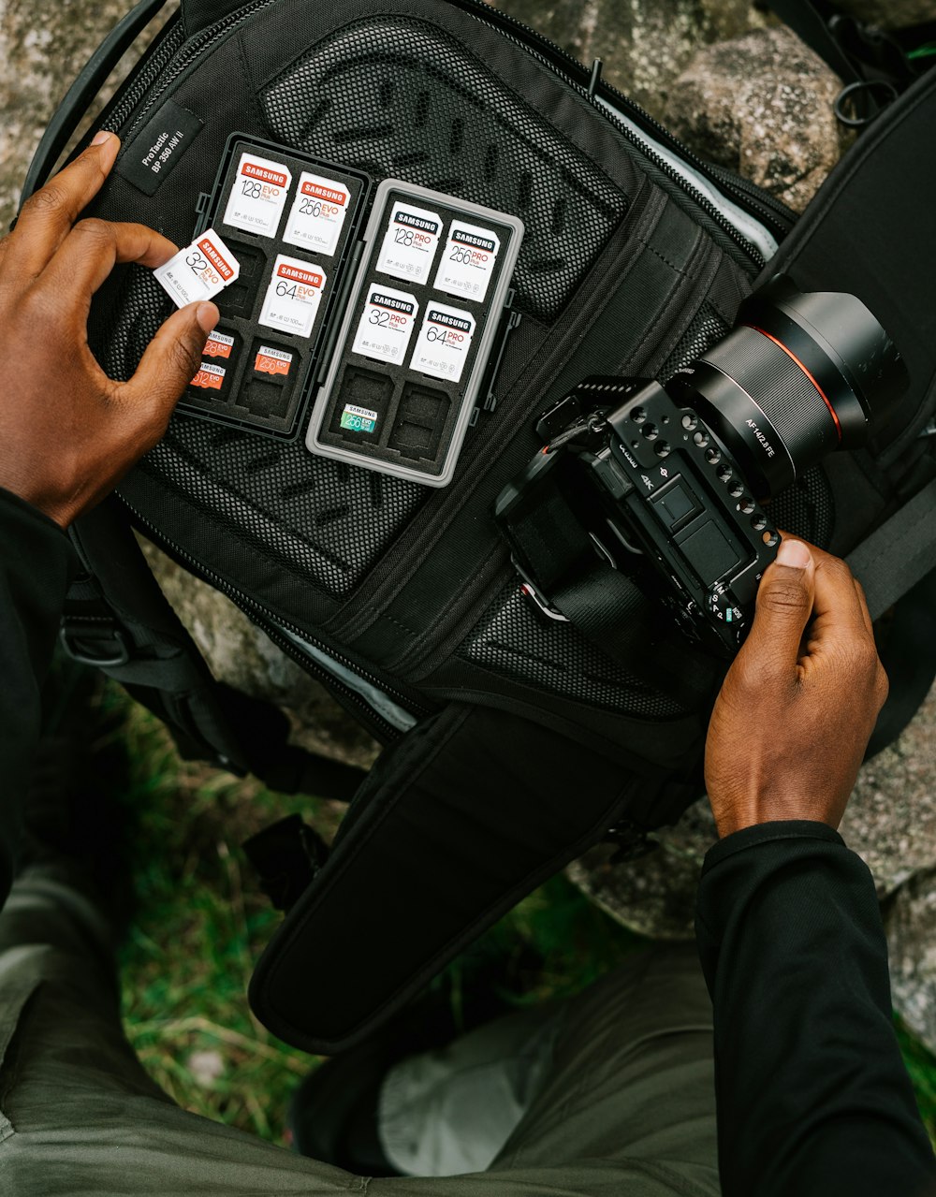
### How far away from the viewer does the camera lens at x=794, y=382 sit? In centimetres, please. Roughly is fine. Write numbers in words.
fifty-one centimetres

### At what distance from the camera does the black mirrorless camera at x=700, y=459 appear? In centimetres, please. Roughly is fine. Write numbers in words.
fifty centimetres

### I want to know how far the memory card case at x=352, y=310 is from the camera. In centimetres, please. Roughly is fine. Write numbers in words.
fifty-three centimetres

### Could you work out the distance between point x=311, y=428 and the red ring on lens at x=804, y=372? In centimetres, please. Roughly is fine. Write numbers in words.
nineteen centimetres

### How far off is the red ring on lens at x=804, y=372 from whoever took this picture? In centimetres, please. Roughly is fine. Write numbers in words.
fifty-one centimetres

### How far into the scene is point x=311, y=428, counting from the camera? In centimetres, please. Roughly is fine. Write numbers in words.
fifty-three centimetres

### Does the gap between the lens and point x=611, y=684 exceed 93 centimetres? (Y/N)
N

